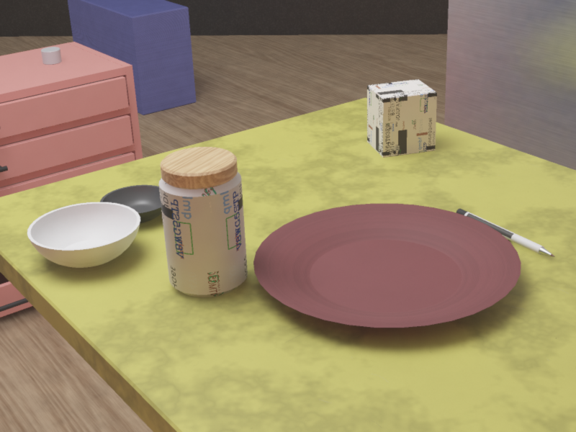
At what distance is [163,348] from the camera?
2.498ft

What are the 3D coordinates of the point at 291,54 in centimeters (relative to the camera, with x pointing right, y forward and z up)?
(1.4, 400.4, 71.0)

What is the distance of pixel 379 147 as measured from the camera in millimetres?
1142

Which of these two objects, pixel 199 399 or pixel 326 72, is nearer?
pixel 199 399

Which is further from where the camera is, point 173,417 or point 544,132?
point 544,132

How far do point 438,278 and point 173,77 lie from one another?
2613mm

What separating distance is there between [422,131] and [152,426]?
0.572 metres

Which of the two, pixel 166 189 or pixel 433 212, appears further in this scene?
pixel 433 212

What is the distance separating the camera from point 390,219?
0.939 m

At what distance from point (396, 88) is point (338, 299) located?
408mm

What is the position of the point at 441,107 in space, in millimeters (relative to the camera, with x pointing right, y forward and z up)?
(549, 3260, 387)

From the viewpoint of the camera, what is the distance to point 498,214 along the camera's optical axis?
3.183 ft

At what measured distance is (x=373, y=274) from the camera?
85.4cm

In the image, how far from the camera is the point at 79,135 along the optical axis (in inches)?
81.59

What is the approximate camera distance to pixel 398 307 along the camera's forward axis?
797mm

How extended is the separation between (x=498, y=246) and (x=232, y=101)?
8.646 feet

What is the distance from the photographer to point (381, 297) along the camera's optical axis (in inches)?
32.11
